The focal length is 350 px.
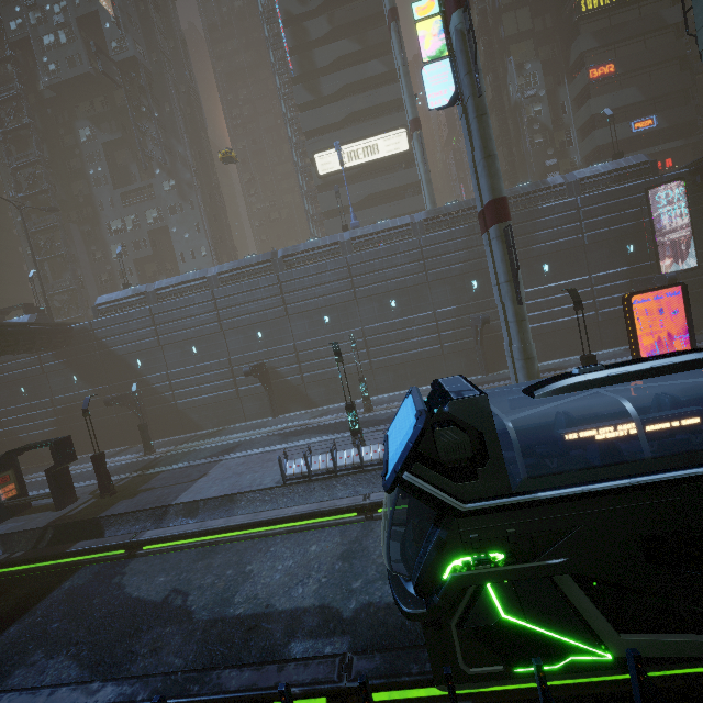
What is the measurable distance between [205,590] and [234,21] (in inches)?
3528

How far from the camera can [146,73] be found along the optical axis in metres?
42.1

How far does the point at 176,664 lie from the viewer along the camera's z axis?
29.0 ft

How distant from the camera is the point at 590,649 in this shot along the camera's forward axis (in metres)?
5.48

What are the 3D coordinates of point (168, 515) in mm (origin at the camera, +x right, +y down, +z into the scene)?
(-8423, 7563, 16188)

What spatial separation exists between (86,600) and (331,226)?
121 ft

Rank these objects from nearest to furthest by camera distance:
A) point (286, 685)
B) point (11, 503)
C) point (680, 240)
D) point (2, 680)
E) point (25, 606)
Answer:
point (286, 685) → point (2, 680) → point (25, 606) → point (11, 503) → point (680, 240)

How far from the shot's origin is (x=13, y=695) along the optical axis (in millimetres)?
8078

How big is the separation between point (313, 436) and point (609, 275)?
25.2 meters

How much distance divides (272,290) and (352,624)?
986 inches

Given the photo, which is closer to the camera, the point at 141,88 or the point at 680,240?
the point at 680,240

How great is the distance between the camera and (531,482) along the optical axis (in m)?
5.05

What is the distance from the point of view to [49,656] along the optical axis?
10062mm

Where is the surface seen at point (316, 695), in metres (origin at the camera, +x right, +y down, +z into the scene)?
(-0.69, 6.82, 6.96)

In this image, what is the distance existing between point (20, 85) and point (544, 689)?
6804 centimetres

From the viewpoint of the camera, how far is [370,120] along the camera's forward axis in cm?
3991

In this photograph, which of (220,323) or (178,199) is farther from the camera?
(178,199)

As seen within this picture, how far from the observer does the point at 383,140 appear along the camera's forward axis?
37969 mm

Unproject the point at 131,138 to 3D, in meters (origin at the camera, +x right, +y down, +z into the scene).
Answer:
(-28.98, -27.97, 46.25)

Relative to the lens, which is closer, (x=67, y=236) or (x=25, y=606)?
(x=25, y=606)

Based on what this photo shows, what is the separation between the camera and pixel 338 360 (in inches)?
679

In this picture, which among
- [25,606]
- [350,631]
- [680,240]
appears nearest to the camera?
[350,631]

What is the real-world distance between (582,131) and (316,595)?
157 ft
